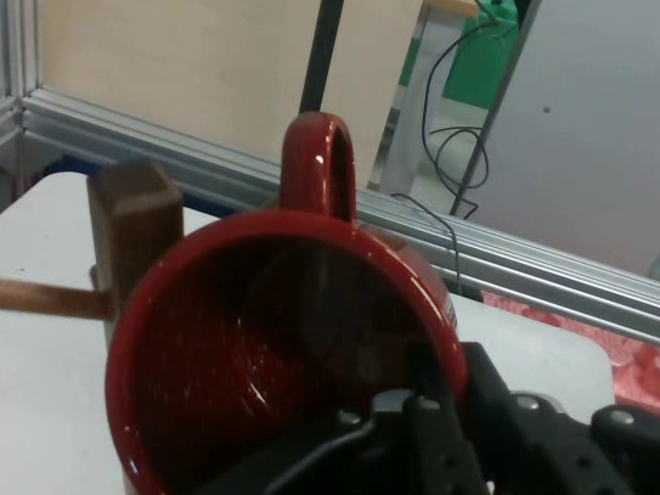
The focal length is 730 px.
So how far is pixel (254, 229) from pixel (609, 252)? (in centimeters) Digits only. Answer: 102.9
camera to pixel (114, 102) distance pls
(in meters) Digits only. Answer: 1.005
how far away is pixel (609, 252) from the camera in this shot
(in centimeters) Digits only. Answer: 110.4
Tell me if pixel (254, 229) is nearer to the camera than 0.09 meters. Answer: No
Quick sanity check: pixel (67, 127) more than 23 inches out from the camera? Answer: Yes
